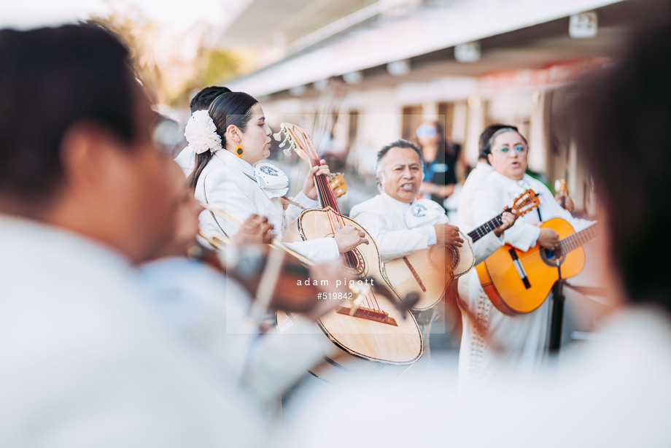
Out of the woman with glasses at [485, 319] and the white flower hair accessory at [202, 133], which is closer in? the white flower hair accessory
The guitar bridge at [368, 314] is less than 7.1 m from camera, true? yes
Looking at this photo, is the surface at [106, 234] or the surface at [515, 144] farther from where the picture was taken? the surface at [515, 144]
